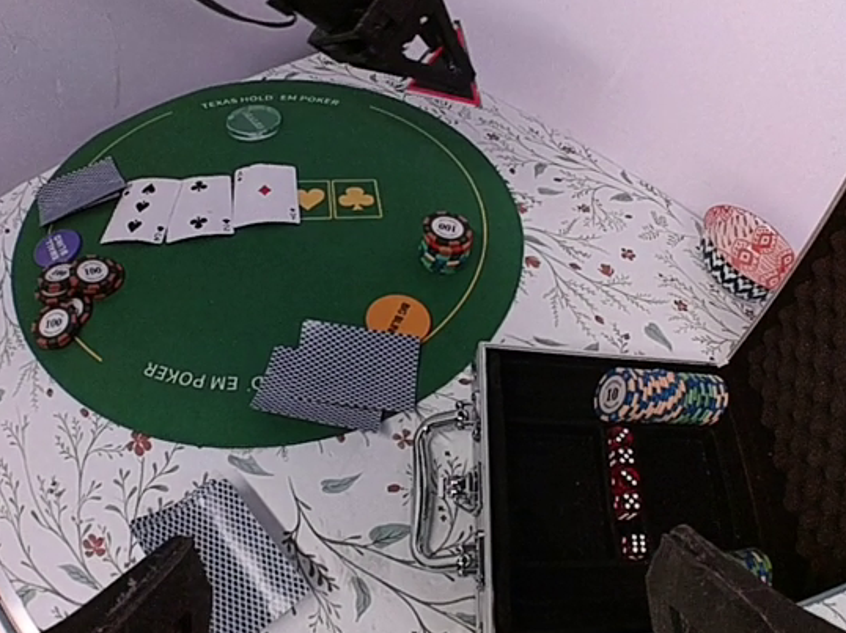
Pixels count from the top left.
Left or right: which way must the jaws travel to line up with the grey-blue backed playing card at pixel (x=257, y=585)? left
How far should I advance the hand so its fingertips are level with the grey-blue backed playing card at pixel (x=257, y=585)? 97 mm
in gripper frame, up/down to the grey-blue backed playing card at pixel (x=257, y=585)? 157 mm down
